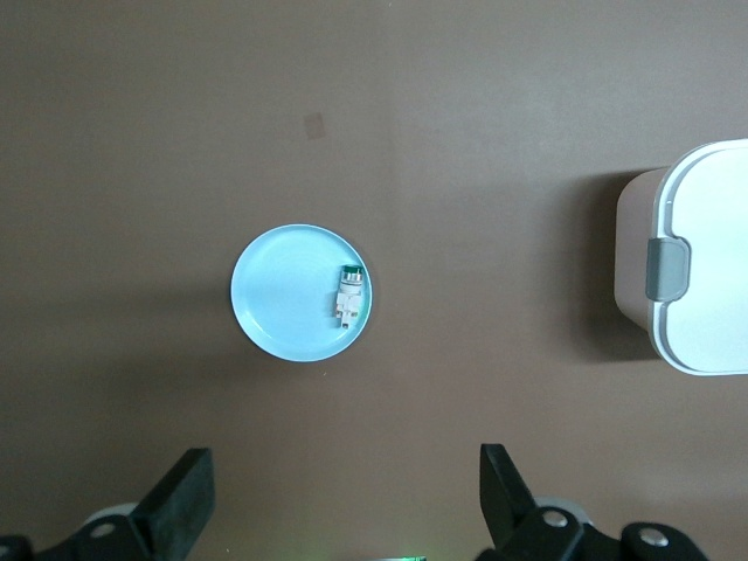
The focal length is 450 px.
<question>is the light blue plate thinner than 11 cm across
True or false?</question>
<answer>False</answer>
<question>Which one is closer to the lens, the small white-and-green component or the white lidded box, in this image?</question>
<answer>The white lidded box</answer>
